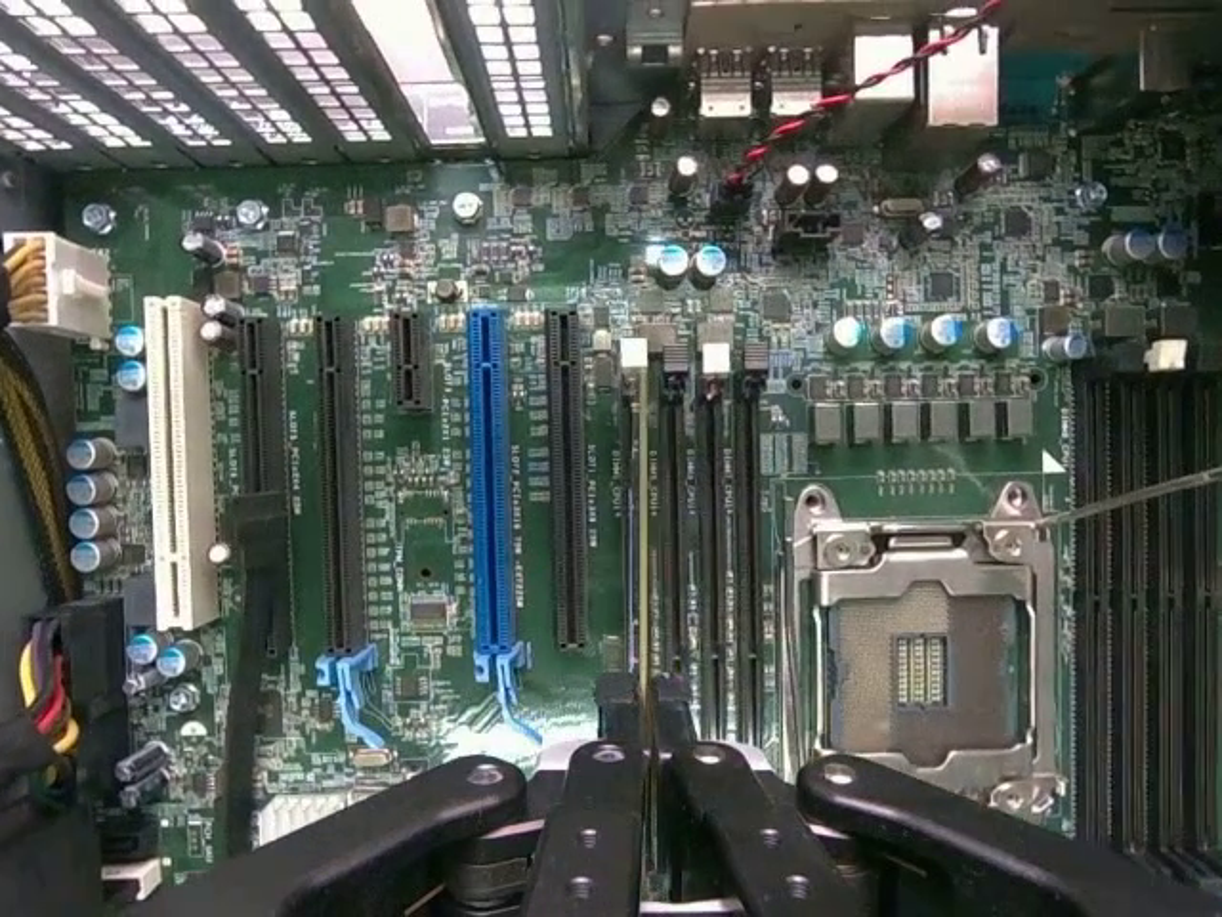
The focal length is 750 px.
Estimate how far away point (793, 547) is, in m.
0.20
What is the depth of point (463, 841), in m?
0.09
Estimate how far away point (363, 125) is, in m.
0.18
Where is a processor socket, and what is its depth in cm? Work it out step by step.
Position in the image: (927, 660)
Edges: (783, 653), (1054, 648)
Apparent span = sqrt((1054 - 783)^2 + (653 - 648)^2) = 271 px
Real span ≈ 7.6 cm
Depth = focal length * real span / apparent span = 750 * 7.6 / 271 = 21.0 cm
